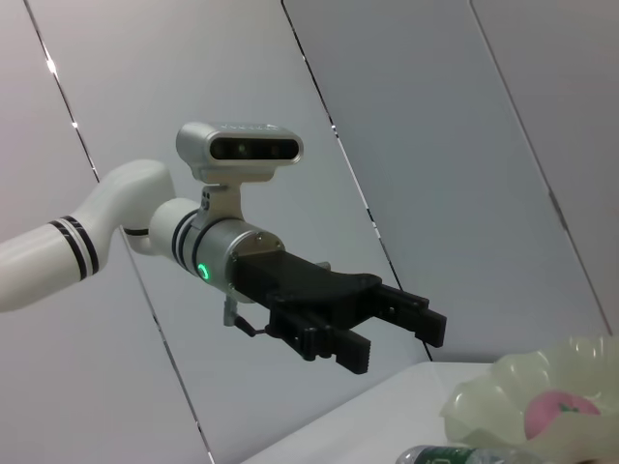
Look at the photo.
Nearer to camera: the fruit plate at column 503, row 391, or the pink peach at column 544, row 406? Looks like the pink peach.
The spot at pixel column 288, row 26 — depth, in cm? About 102.7 centimeters from the camera.
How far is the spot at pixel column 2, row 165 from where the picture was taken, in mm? About 832 millimeters from the camera.
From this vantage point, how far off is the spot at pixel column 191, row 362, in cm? 89.0 centimeters, roughly.
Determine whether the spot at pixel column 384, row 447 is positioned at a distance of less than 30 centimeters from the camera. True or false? false
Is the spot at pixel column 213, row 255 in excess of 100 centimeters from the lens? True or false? false
